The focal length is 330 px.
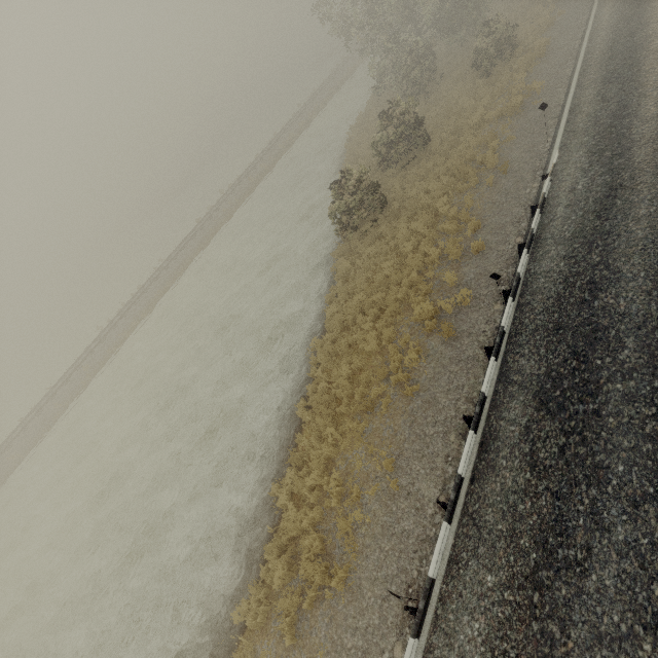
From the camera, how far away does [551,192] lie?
1162cm

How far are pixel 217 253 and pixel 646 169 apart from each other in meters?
27.8

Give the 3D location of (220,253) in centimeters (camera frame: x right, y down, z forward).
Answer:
(-959, -668, 2909)

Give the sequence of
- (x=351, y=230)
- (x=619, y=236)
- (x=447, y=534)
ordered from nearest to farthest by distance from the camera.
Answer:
1. (x=447, y=534)
2. (x=619, y=236)
3. (x=351, y=230)

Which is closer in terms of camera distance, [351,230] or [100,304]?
[351,230]

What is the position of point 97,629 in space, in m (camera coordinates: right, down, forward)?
(-8.27, 10.73, 11.74)

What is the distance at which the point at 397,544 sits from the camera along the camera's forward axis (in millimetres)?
7785

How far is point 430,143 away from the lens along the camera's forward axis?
1858 cm

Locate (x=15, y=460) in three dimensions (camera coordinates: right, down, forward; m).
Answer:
(-22.85, 9.57, 24.02)

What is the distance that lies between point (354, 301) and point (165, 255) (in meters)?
34.2

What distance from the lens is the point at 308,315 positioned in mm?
15945

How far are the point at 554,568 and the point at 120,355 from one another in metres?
30.3

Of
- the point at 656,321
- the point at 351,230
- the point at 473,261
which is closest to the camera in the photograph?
the point at 656,321

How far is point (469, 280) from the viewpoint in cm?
1147

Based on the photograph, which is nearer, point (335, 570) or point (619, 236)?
point (335, 570)

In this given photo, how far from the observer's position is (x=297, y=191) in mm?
27641

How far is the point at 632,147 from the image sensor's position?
35.3 ft

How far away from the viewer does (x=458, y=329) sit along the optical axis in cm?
1049

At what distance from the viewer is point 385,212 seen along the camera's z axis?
17.2 m

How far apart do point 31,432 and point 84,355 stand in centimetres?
698

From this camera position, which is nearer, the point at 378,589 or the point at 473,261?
the point at 378,589
